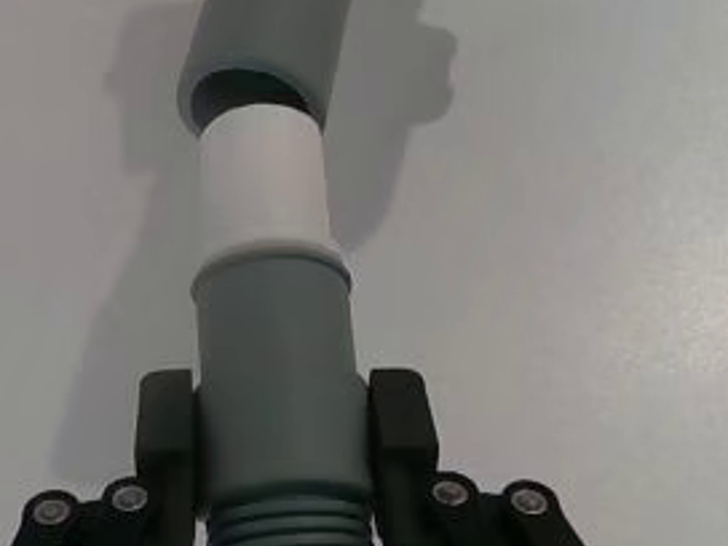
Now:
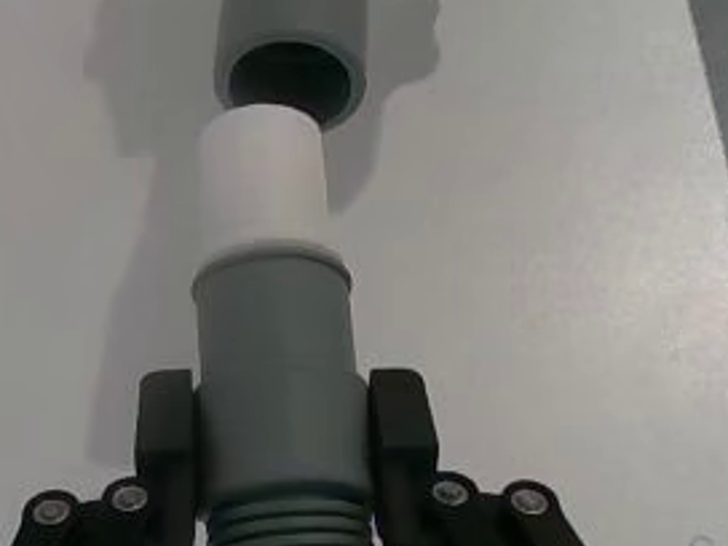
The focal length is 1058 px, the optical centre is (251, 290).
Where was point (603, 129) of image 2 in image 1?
[672, 159]
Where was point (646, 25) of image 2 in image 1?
[719, 55]
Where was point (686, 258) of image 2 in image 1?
out of view
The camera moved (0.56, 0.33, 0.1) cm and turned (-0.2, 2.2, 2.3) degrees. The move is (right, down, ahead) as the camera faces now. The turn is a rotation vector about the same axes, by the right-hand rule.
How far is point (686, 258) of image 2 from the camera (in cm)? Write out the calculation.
Match in image 1: out of view, so can't triangulate
Estimated depth: about 28.4 cm
